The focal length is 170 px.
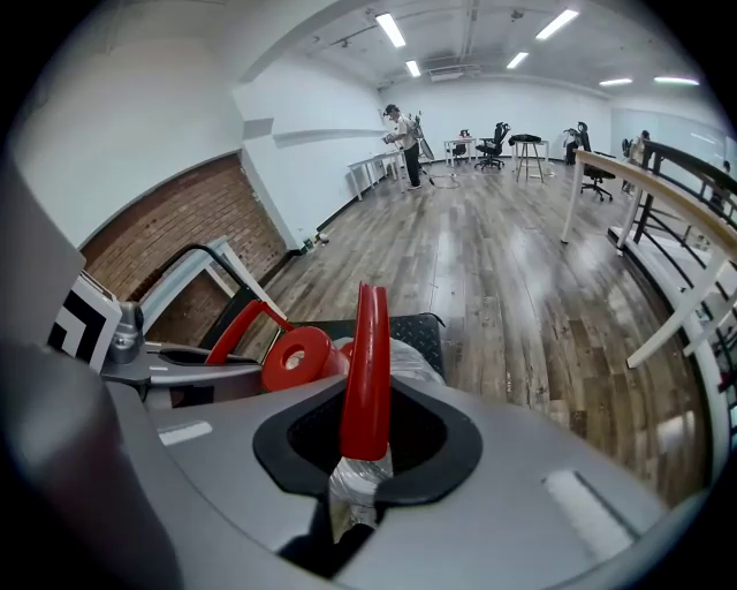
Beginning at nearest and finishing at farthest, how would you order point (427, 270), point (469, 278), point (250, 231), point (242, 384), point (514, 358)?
point (242, 384)
point (514, 358)
point (469, 278)
point (427, 270)
point (250, 231)

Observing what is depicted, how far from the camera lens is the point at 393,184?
363.4cm

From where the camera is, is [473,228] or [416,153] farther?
[416,153]

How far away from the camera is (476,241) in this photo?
1.27 meters

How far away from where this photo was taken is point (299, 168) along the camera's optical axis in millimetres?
2015

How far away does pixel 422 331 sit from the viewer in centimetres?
67.7

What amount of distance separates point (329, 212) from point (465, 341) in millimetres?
2733

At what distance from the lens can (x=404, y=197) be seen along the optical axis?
2.62m

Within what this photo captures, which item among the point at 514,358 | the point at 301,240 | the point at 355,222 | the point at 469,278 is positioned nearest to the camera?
the point at 514,358

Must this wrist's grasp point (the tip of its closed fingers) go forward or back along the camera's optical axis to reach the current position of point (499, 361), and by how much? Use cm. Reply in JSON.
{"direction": "forward", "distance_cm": 52.2}

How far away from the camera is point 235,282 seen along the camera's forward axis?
145.7 cm

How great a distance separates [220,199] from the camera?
4.035 feet

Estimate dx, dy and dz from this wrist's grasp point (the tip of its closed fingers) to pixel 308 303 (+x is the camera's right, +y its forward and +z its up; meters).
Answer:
(-0.489, 1.210, -0.043)

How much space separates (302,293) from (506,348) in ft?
4.85

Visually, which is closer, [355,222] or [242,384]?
[242,384]

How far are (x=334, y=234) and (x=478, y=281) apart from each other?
1.87 metres

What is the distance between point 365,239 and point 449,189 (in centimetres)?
181.1

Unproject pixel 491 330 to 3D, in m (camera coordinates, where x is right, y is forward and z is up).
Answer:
(0.593, 0.742, -0.191)

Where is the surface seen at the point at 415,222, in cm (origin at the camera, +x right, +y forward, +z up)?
(49.1, 180.8, 75.9)

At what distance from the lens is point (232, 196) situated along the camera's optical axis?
52.25 inches

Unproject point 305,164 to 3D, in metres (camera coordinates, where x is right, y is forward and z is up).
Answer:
(-0.944, 2.090, 1.848)

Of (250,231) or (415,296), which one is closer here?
(415,296)

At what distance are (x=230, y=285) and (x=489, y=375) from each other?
6.816ft

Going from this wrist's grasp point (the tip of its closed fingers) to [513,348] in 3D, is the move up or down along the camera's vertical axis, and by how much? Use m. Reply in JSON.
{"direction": "down", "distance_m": 0.209}

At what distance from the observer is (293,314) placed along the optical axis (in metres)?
1.28

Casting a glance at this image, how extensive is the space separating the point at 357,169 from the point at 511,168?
142.86 inches

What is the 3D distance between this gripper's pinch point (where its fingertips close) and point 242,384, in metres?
0.10
